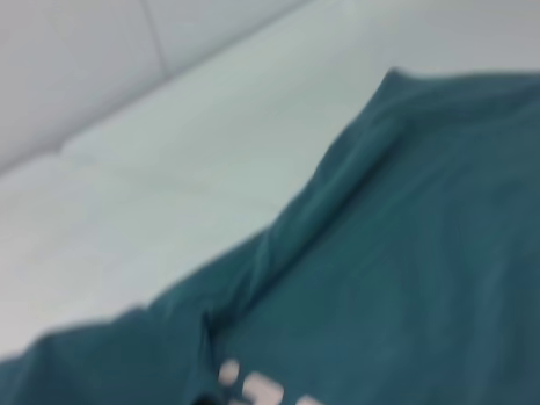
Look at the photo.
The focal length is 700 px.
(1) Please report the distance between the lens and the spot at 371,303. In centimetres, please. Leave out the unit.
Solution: 46.4
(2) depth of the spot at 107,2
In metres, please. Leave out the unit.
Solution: 0.954
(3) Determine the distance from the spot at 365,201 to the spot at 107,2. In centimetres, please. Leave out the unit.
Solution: 55.0
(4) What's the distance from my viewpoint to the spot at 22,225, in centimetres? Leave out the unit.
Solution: 73.3
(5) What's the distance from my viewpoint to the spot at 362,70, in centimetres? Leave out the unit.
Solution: 86.1
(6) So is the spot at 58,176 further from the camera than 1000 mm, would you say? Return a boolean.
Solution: false
